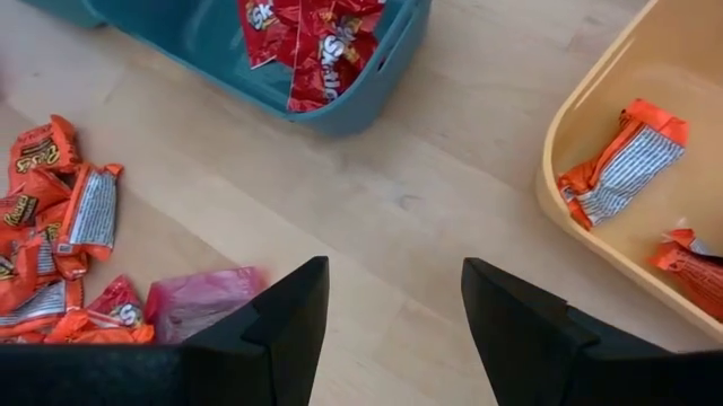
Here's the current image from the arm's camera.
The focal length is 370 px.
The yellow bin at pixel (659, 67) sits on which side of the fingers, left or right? Right.
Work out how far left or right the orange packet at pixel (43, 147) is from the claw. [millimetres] Left by 275 millimetres.
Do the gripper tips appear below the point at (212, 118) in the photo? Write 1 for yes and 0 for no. 1.
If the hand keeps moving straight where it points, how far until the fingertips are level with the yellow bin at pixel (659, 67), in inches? 5.3 inches.
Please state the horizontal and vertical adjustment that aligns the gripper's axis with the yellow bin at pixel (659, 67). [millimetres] Right by 164 millimetres; up by 57 millimetres.
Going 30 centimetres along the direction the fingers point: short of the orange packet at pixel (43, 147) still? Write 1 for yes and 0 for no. 0
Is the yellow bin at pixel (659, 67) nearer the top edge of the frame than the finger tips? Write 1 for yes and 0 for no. 1.
